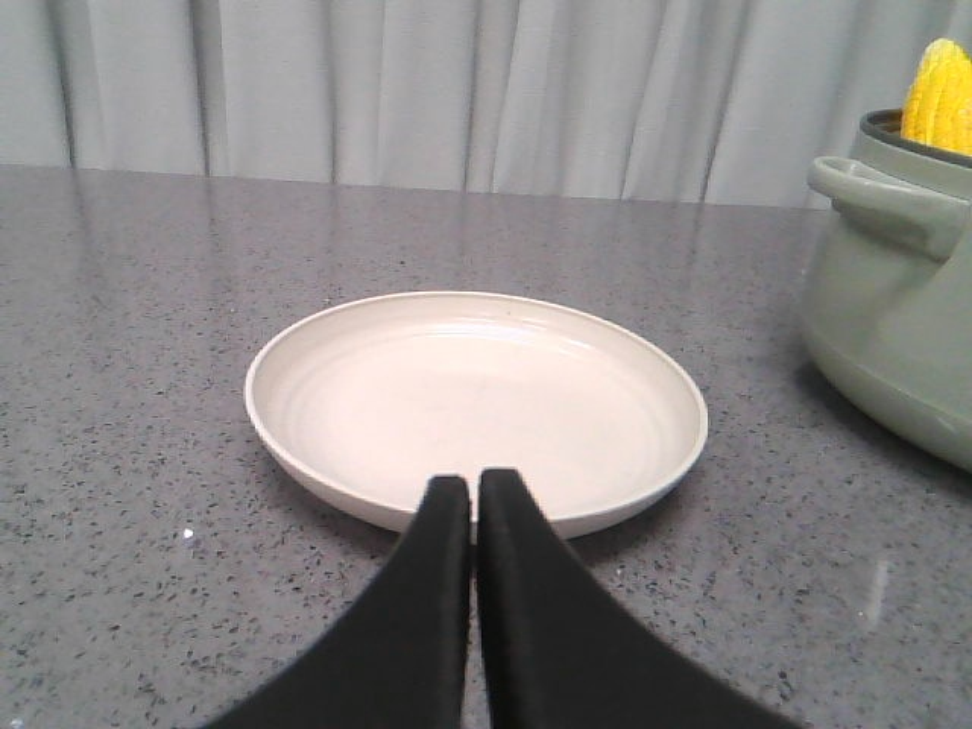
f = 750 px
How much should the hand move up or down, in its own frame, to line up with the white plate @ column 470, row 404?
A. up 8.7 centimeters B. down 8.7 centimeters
B.
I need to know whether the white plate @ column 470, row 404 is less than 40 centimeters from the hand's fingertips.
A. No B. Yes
B.
